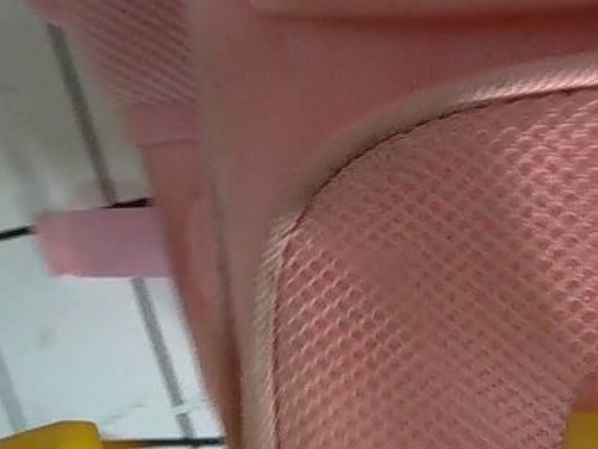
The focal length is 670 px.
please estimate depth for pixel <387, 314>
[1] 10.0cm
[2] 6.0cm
1
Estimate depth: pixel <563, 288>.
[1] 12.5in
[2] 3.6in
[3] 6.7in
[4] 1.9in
2
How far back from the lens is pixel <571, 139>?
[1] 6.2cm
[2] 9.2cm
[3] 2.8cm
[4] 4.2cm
2
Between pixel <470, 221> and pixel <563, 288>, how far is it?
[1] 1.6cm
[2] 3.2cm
1
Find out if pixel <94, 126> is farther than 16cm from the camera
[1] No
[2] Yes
2
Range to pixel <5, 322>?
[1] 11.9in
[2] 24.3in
1
